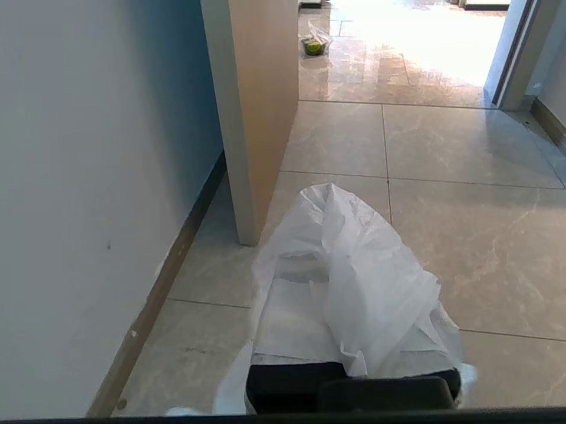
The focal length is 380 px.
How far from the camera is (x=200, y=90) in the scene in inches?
46.45

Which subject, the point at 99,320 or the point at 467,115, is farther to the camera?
the point at 467,115

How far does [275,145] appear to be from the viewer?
4.310 feet

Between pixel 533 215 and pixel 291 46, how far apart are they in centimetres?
105.8

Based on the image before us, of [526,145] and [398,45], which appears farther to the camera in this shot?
[398,45]

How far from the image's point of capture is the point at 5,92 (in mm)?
504

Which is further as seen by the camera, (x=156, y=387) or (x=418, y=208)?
(x=418, y=208)

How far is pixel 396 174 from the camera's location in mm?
1393

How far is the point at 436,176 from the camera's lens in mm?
1379

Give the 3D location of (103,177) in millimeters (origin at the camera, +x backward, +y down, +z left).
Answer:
(-725, -65, 336)

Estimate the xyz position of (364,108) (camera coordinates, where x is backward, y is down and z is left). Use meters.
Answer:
(-1.802, -0.485, -0.380)

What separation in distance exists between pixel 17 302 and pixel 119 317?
28.5cm

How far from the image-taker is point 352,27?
9.234 feet

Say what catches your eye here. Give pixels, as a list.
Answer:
- trash bag [347, 277]

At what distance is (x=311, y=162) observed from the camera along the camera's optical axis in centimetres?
147.1

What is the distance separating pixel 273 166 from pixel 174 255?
0.447 metres

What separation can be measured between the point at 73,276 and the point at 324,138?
1.157 meters

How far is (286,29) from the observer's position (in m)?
1.389
